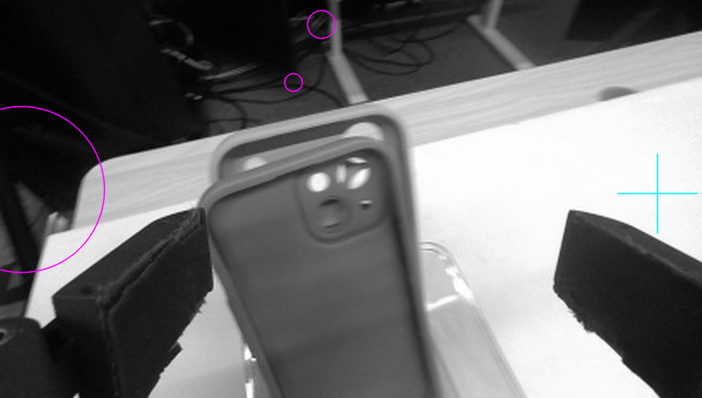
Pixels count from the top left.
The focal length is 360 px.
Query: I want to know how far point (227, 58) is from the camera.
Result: 61.5 in
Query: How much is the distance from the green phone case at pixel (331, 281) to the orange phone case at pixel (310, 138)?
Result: 2.3 in
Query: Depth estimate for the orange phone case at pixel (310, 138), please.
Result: 4.8 in
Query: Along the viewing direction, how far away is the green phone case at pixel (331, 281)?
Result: 5.7 in
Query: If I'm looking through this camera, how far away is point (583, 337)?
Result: 8.4 in
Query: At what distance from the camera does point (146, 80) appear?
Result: 41.8 in
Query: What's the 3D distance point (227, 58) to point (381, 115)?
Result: 64.8 in
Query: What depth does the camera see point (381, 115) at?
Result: 4.7 in
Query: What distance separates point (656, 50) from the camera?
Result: 17.0 in
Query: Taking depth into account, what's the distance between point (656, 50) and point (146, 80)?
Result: 46.2 in
